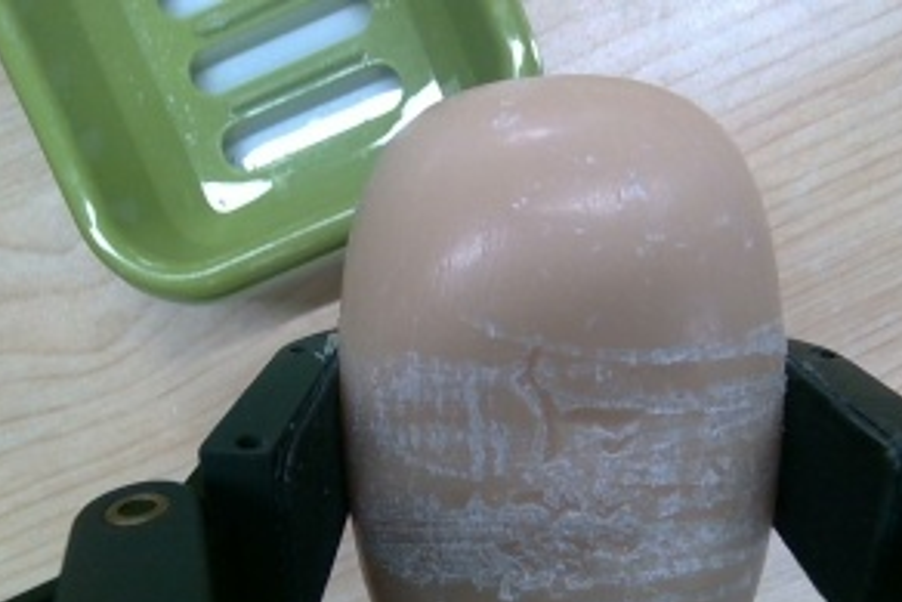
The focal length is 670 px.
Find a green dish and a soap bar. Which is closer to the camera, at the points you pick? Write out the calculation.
Green dish: pixel (208, 162), depth ≈ 15.3 cm
Soap bar: pixel (563, 334), depth ≈ 7.0 cm
Depths: 7.0 < 15.3
Answer: soap bar
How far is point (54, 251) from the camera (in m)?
0.162
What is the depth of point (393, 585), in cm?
8.0
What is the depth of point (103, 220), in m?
0.125
